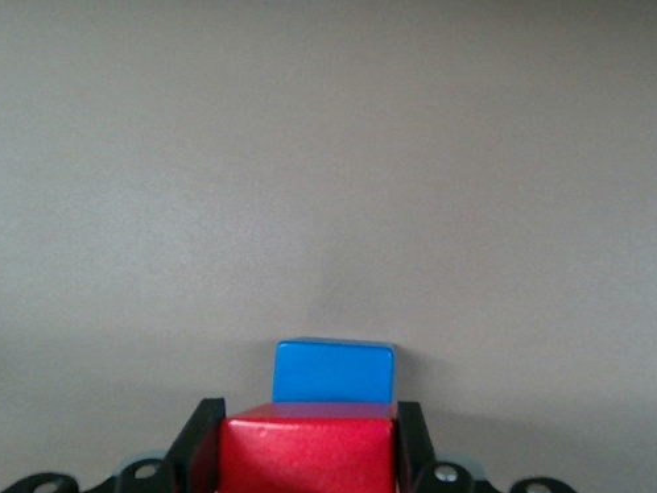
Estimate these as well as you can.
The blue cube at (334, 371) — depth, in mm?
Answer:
205
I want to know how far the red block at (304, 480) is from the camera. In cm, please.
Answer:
14.6
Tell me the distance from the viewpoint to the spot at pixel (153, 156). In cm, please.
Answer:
28.7
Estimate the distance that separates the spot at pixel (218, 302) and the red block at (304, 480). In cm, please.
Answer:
14.0
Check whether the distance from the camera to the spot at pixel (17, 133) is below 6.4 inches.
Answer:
No
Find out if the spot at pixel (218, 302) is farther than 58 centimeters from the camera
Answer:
No
